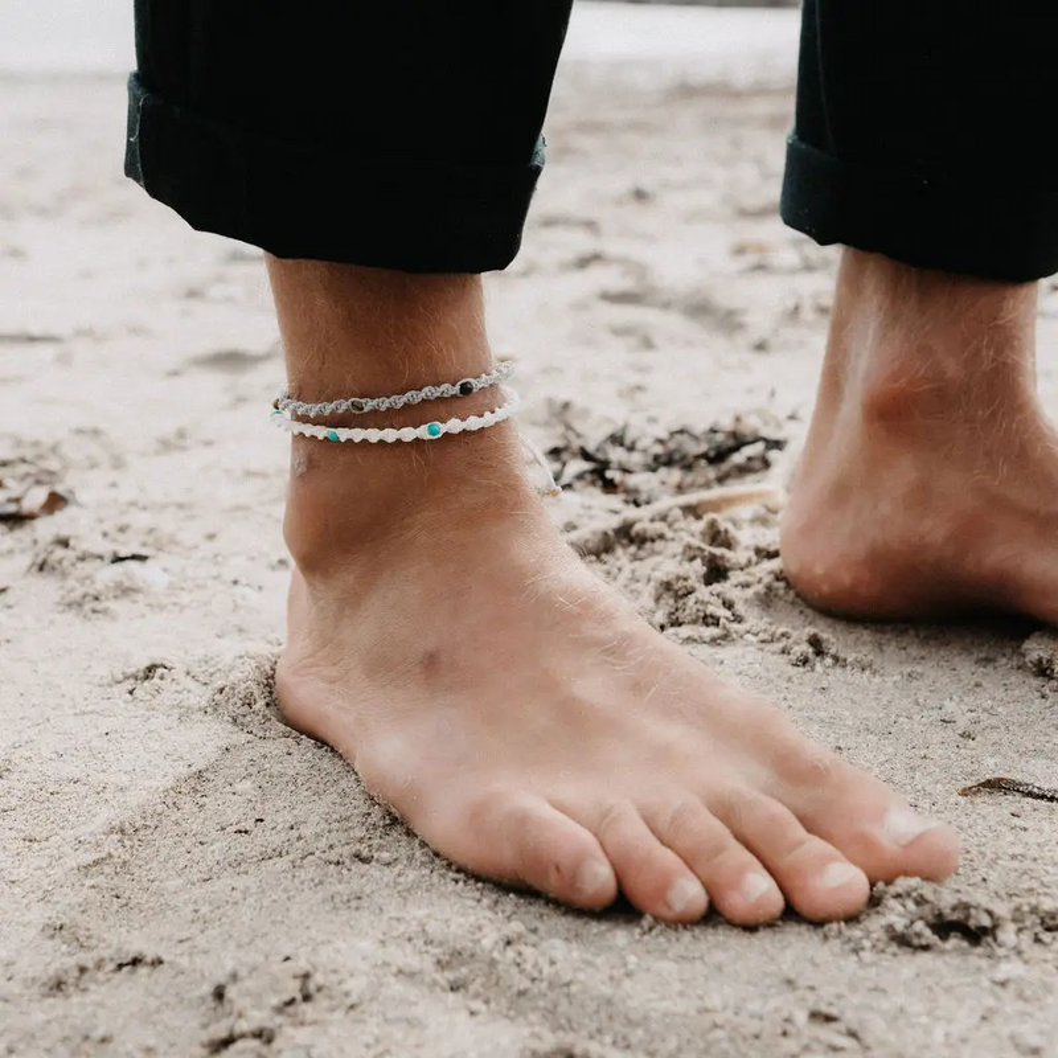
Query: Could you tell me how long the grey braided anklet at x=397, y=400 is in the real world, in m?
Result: 0.079 m
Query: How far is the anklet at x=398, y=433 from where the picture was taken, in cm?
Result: 63.8 cm
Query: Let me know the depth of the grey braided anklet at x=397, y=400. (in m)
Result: 0.635 m
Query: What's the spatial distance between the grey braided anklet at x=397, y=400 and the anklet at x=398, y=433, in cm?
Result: 1.1 cm
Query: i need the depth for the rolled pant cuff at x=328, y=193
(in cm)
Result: 57.1 cm
